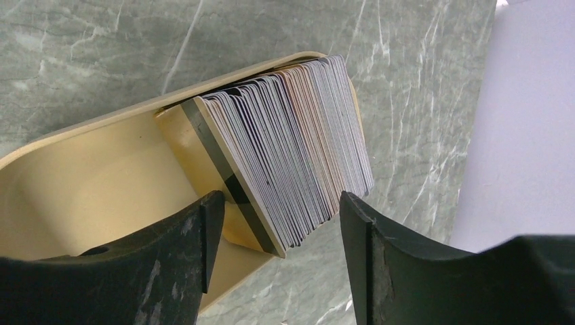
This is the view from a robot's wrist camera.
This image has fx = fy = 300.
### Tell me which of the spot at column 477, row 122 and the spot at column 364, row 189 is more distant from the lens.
The spot at column 477, row 122

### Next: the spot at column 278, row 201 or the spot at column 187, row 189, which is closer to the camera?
The spot at column 278, row 201

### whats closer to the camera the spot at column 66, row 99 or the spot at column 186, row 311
The spot at column 186, row 311

